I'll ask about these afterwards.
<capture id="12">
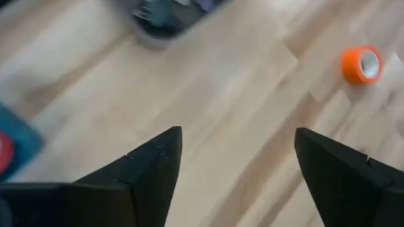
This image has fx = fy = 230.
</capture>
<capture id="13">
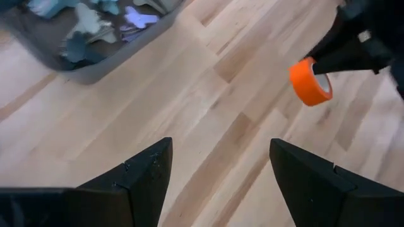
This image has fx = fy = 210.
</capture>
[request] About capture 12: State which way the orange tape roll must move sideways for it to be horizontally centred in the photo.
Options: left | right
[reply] left
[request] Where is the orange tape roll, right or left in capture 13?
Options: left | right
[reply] right
